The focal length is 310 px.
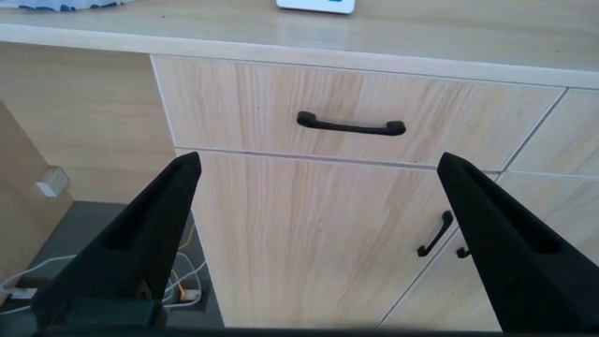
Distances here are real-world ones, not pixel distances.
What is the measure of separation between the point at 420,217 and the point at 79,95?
98.6 cm

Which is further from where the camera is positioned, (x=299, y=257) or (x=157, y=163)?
(x=157, y=163)

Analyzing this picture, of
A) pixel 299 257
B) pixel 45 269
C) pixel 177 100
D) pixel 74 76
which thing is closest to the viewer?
pixel 177 100

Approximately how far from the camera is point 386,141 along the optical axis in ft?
1.334

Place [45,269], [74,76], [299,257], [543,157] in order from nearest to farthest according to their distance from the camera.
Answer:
[543,157], [299,257], [74,76], [45,269]

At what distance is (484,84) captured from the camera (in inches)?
13.27

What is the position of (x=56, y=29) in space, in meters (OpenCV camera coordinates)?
(-0.235, -0.146, 0.299)

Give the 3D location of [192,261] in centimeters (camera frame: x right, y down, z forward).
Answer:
(-38.3, 30.0, 112.4)

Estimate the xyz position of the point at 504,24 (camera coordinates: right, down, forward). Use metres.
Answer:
(0.256, -0.192, 0.380)

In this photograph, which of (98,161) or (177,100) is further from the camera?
(98,161)

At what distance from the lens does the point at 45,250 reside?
1.114 meters

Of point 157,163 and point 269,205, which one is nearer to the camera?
point 269,205

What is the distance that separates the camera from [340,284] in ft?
2.275

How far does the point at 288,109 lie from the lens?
367mm

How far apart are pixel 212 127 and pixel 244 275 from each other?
394 millimetres

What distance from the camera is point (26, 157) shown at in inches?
40.40

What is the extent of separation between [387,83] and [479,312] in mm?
729

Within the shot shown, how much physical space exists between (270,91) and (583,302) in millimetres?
319

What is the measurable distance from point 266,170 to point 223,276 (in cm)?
33.8

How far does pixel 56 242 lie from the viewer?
1130mm

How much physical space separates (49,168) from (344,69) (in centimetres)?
124.6

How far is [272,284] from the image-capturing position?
701 millimetres

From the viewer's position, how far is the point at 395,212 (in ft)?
1.721
